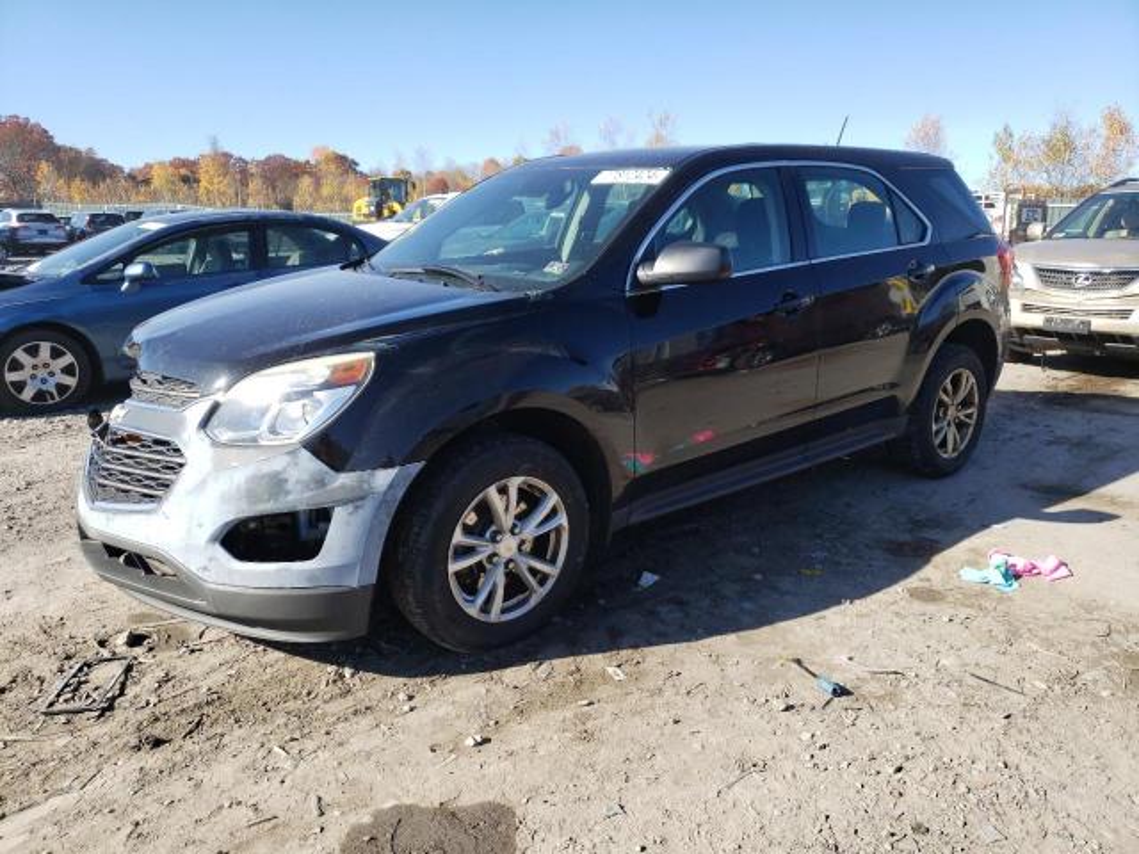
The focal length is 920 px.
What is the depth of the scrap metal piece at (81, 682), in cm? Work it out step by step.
Opposite edges: (40, 713), (133, 659)
Physical span ≈ 37.7 cm
Span in pixels = sqrt((133 - 40)^2 + (713 - 659)^2) = 108 px
Depth = focal length * physical span / span in pixels = 920 * 37.7 / 108 = 321.1 cm
